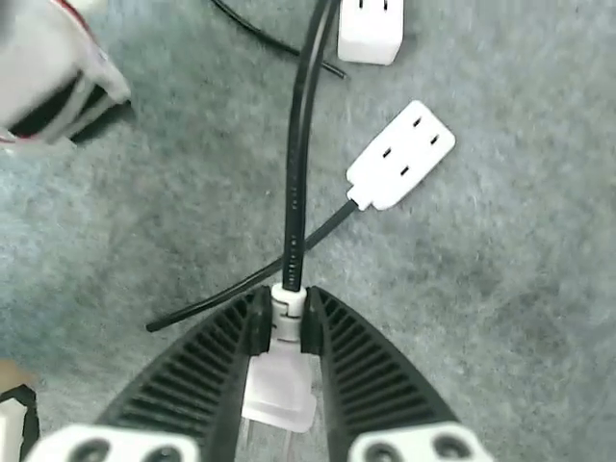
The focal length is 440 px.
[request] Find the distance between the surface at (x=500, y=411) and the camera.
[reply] Approx. 22.8 cm
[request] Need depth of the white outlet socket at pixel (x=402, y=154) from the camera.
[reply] Approx. 22.6 cm
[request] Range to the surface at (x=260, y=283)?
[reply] Approx. 24.2 cm
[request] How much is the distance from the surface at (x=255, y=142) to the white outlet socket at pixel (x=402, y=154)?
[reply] Approx. 8.4 cm
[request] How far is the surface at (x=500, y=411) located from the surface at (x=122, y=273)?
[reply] Approx. 21.4 cm
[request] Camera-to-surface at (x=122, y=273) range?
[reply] Approx. 24.1 cm
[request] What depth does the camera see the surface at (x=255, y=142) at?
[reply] Approx. 25.1 cm
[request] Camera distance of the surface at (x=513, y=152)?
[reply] Approx. 24.0 cm
